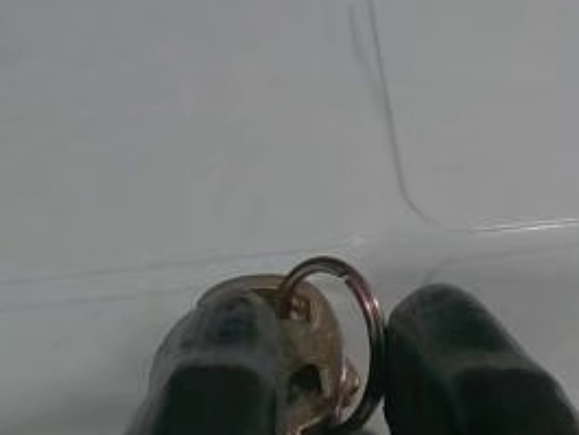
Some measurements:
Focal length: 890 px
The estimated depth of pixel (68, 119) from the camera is 14.9 centimetres.
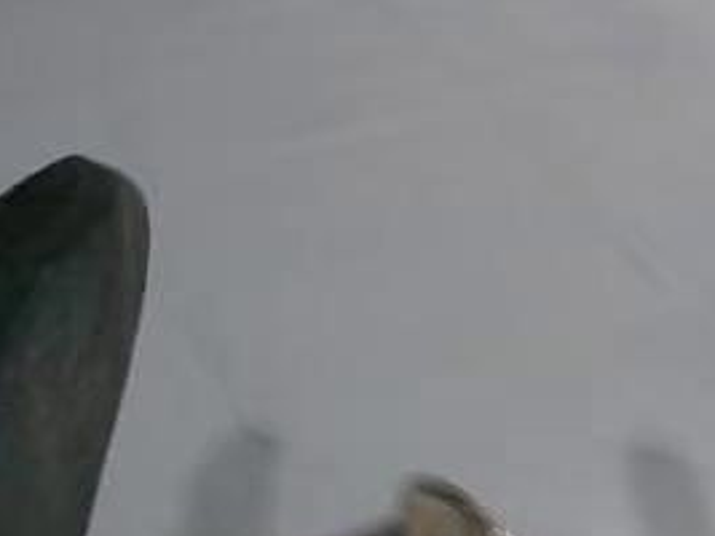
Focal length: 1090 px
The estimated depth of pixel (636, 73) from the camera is 35.7 centimetres.
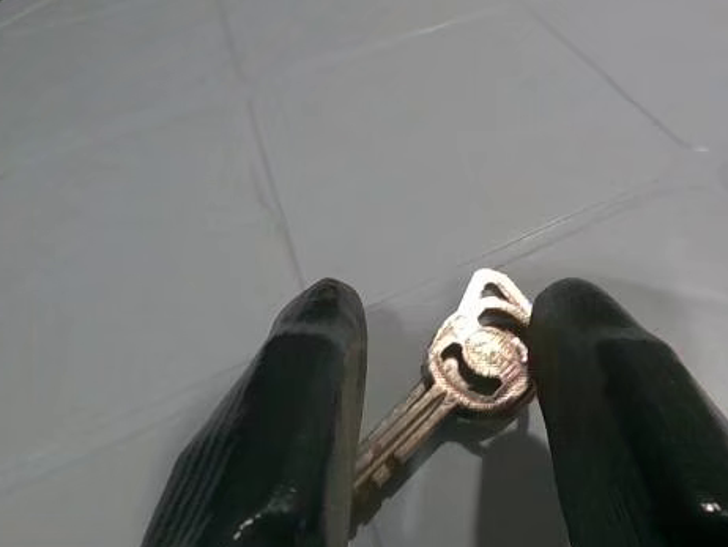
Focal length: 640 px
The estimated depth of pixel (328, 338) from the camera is 7.9 centimetres.
